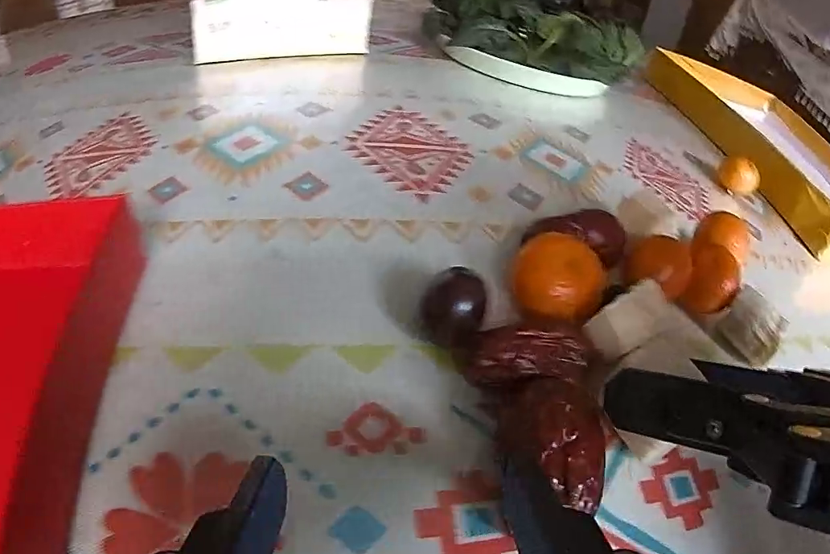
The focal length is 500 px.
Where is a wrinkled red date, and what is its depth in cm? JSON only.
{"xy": [552, 421], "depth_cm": 13.1}
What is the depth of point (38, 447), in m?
0.101
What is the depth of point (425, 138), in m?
0.275
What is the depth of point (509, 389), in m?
0.155
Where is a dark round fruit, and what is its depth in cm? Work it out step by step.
Pixel: (454, 305)
Edge pixels: (442, 345), (463, 267)
Apparent span = sqrt((463 - 442)^2 + (345 - 267)^2) = 81 px
True span: about 2.8 cm
Depth = focal length * true span / apparent span = 500 * 2.8 / 81 = 17.3 cm
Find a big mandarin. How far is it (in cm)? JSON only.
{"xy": [556, 279], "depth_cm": 16.8}
